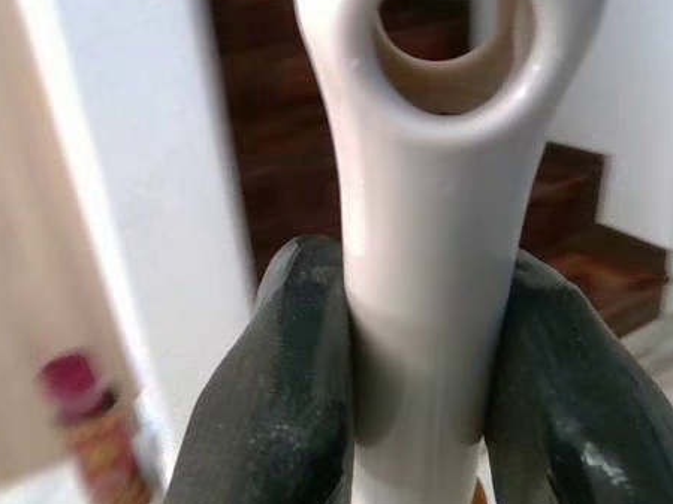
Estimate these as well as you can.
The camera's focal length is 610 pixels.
In this picture, how far from the camera is the broom handle near [437, 210]?
a. 22 cm b. 6 cm c. 12 cm
=> b
Check the photo: how much farther is the point at [166, 219] than the point at [379, 207]?
a. 48 cm b. 68 cm
=> b
Which is further off, the point at [471, 335] or the point at [71, 406]?
a. the point at [71, 406] b. the point at [471, 335]
=> a
Report the depth value at the point at [108, 465].
a. 170 cm b. 65 cm c. 105 cm d. 40 cm
=> c
What's the depth to the point at [449, 386]?
a. 13 cm b. 23 cm c. 4 cm d. 8 cm
=> d
Estimate the distance between the camera and the point at [455, 217].
a. 16 cm b. 6 cm c. 10 cm d. 25 cm
=> b
